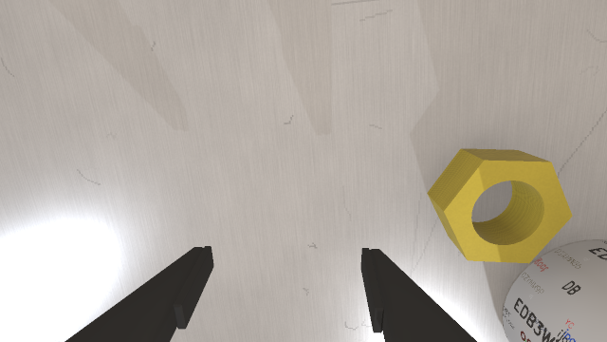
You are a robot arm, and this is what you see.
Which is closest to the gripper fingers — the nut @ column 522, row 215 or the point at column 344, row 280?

The point at column 344, row 280

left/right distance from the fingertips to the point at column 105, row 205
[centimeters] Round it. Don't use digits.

Left: eight centimetres

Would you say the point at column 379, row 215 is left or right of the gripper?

Right

